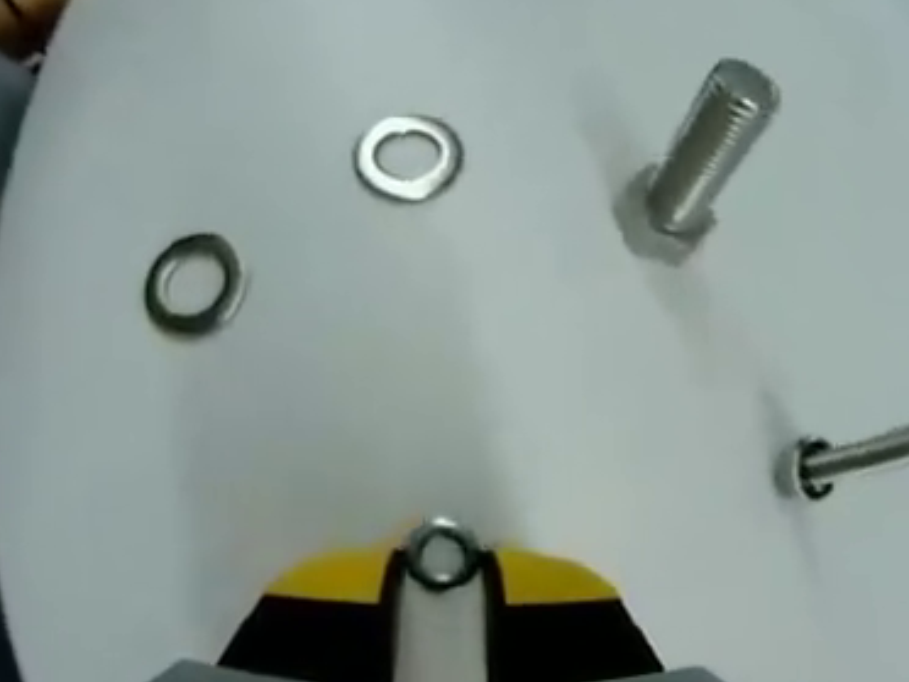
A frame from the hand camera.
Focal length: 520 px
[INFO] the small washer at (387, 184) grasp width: 0.035 m
